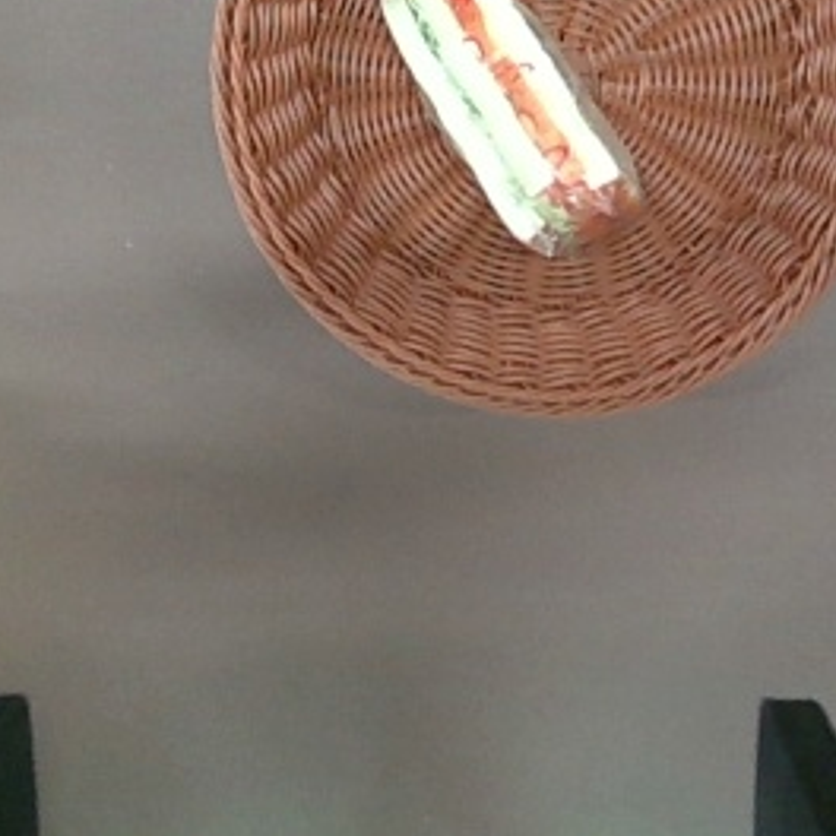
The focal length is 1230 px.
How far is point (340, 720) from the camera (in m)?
0.670
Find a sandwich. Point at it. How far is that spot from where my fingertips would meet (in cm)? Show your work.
Where the fingertips would meet: pixel (405, 717), depth ~ 16.3 cm
Sandwich: pixel (501, 93), depth ~ 47.7 cm
Forward = object depth - fingertip depth = 47.7 - 16.3 = 31.4 cm
Right of the fingertips ~ 1.4 cm
Down from the fingertips ~ -14.2 cm
Total distance = sqrt(forward**2 + right**2 + down**2) = sqrt(31.4**2 + 1.4**2 + (-14.2)**2) = 34.5 cm
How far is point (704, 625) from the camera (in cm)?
64.6
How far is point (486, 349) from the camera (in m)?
0.568
